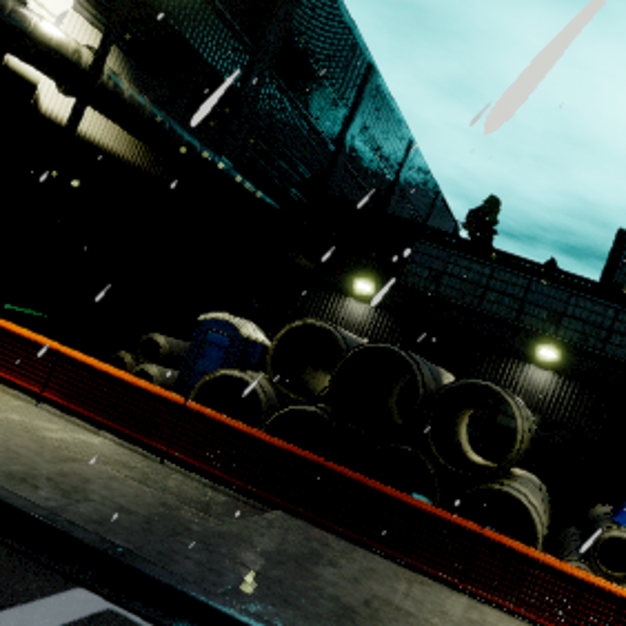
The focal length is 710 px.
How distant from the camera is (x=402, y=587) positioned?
35.2ft

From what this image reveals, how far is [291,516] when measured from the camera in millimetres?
12705

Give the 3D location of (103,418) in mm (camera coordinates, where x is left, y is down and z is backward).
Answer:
(3927, 2084, -14475)

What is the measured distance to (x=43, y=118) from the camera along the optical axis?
1730 cm

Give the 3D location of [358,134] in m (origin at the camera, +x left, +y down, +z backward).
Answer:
(-2.30, -8.00, -32.48)

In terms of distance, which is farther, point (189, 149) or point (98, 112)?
point (189, 149)

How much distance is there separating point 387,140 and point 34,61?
22640mm

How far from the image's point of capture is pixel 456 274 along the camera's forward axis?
853 inches

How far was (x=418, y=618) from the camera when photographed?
9541 mm

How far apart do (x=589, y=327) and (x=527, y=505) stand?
8746 mm

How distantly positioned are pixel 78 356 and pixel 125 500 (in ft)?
17.0

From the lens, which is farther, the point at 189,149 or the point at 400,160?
the point at 400,160

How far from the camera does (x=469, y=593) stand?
37.4 ft

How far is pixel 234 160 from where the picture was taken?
2443 cm

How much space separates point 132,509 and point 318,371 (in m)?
10.3

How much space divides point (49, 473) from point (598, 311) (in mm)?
15496

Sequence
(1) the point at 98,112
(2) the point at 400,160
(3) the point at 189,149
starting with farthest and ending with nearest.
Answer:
(2) the point at 400,160 → (3) the point at 189,149 → (1) the point at 98,112

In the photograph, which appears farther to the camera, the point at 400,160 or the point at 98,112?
the point at 400,160

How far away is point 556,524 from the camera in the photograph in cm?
1921

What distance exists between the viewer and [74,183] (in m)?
18.7

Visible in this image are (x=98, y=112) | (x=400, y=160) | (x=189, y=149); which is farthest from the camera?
(x=400, y=160)

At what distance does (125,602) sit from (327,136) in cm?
2473

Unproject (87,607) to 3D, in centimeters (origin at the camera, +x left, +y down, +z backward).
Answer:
(221, 299, -747)
